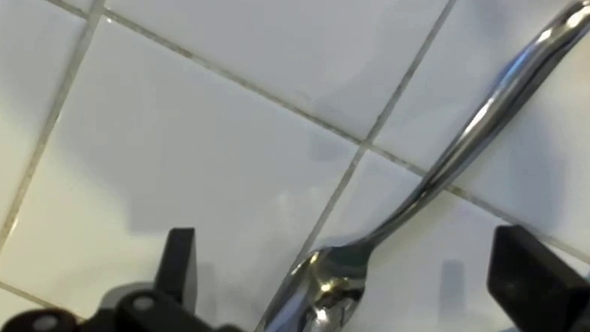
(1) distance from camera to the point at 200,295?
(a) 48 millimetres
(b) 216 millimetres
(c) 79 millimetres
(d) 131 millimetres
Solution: (b)
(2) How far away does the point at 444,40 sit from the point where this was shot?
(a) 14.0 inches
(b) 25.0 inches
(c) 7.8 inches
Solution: (c)
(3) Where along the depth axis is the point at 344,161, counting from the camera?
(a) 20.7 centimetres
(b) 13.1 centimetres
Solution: (a)
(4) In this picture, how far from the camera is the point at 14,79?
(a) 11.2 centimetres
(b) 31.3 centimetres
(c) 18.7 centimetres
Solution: (c)
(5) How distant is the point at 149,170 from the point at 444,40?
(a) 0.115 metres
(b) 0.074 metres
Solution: (a)
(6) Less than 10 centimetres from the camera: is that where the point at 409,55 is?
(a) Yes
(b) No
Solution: (b)
